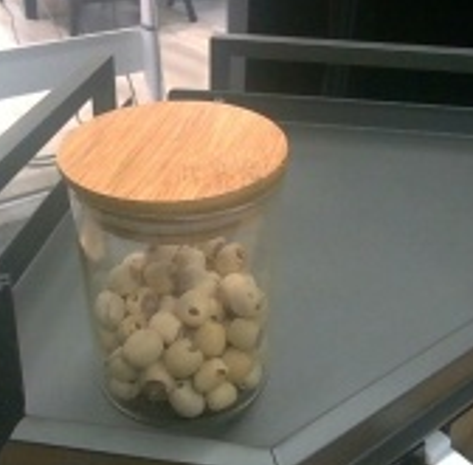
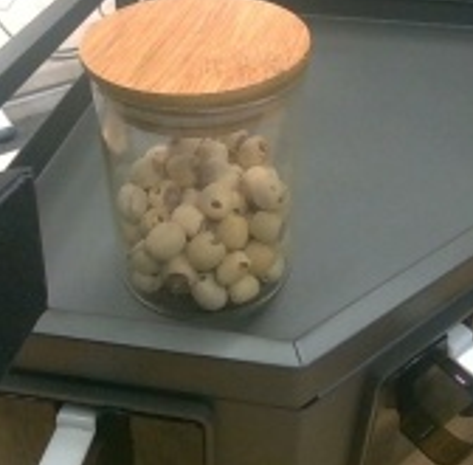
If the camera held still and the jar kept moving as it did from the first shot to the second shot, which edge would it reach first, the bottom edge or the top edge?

the top edge

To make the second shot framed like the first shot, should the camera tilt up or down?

up

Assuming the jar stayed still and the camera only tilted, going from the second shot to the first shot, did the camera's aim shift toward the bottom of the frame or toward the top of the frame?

toward the top of the frame

